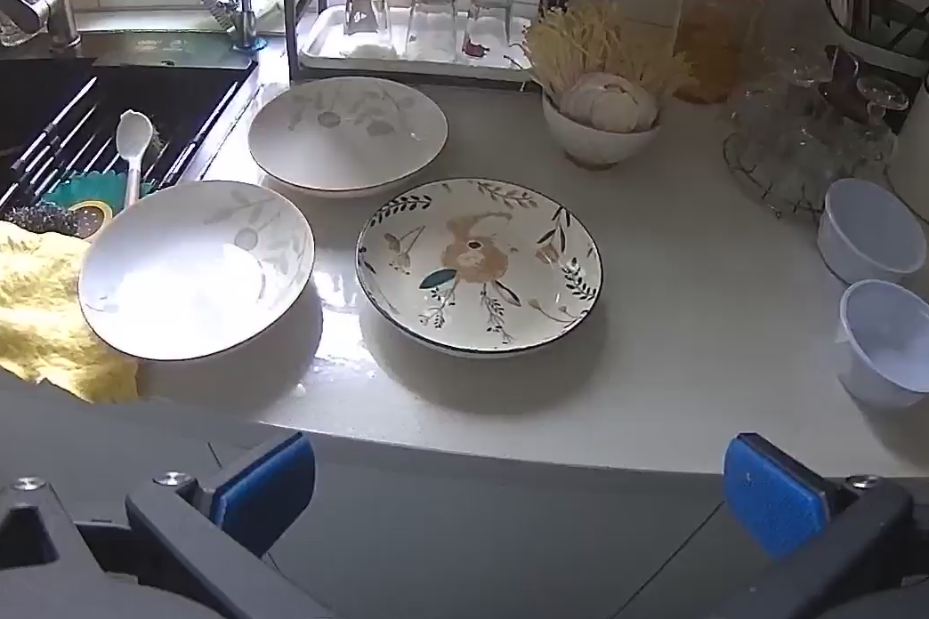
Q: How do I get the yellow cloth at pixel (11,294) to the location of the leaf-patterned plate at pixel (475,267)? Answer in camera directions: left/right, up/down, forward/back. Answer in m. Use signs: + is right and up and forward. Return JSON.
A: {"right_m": 0.370, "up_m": 0.021, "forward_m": 0.098}
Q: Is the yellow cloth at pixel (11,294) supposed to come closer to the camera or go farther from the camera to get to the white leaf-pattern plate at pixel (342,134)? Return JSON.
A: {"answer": "farther"}
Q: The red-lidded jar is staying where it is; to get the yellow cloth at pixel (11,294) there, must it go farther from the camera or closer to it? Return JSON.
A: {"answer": "farther"}
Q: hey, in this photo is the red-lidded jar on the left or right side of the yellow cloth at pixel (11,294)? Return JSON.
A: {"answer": "right"}
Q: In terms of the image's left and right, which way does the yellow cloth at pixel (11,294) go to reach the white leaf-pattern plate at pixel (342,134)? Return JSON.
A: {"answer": "right"}
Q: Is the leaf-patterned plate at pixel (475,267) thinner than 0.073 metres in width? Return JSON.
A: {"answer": false}
